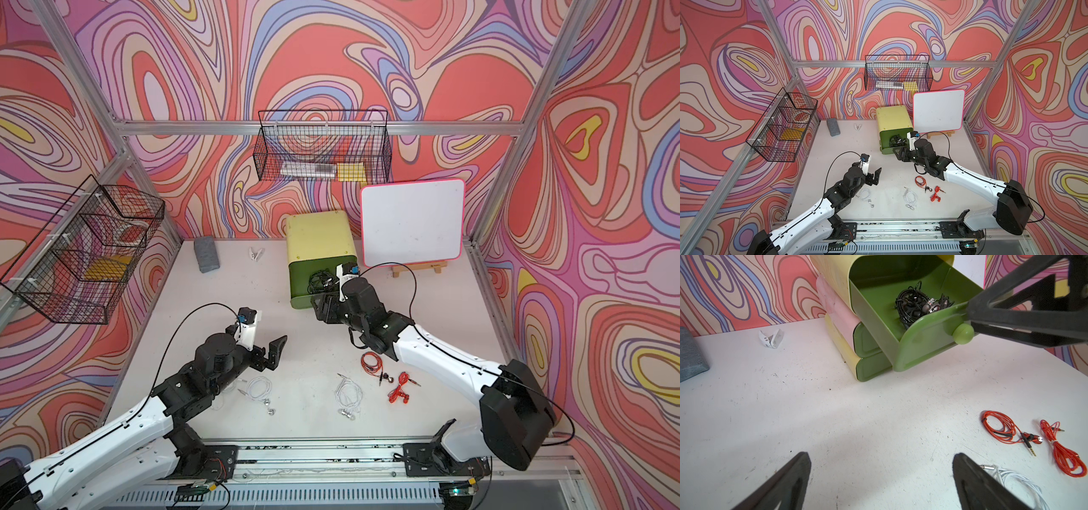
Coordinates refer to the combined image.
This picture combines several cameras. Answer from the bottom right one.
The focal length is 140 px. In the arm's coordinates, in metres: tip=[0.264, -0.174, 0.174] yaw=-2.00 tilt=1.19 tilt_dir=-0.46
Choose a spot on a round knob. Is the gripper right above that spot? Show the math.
Round knob: pixel (964, 333)
Going straight down, the gripper lands at: (875, 491)
Error right in the picture ≈ 0.088 m
Error up in the picture ≈ 0.118 m
Picture right, in the arm's axes = (cos(yaw), sin(yaw)) = (cos(-2.00), sin(-2.00)) = (-0.416, -0.909)
Picture up, in the arm's axes = (-sin(yaw), cos(yaw)) = (0.909, -0.416)
Move = error right · picture right + error up · picture up = 0.088 · (-0.416, -0.909) + 0.118 · (0.909, -0.416) = (0.071, -0.129) m
New position = tip + move = (0.264, -0.174) + (0.071, -0.129) = (0.335, -0.303) m
Length of the move = √(0.071² + (-0.129)²) = 0.147 m
Lined up (within 0.02 m)? 0.147 ≥ 0.02, so no
